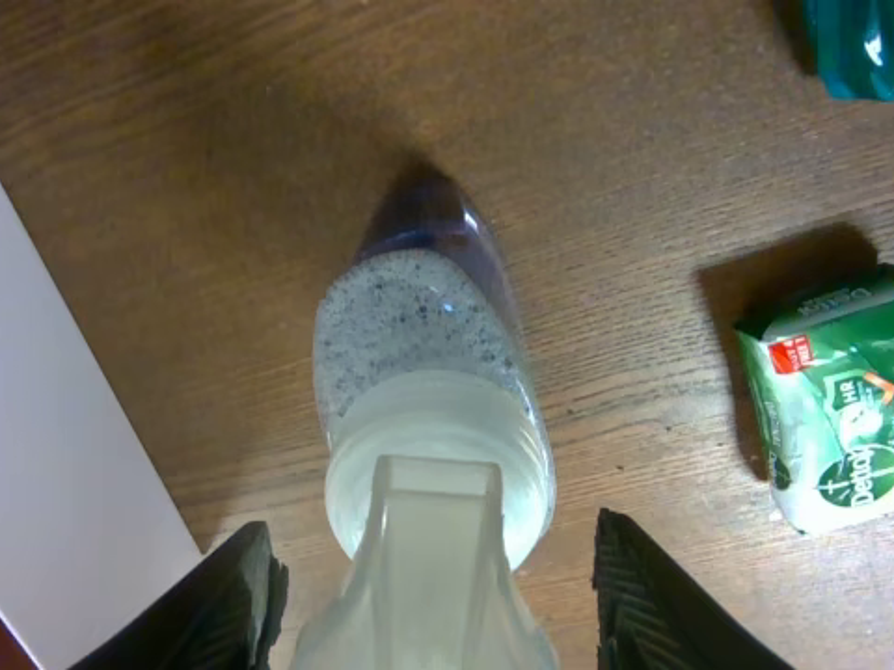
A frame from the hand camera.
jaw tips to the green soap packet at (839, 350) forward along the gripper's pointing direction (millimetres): 101
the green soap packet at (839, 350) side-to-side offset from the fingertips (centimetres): right: 13.6
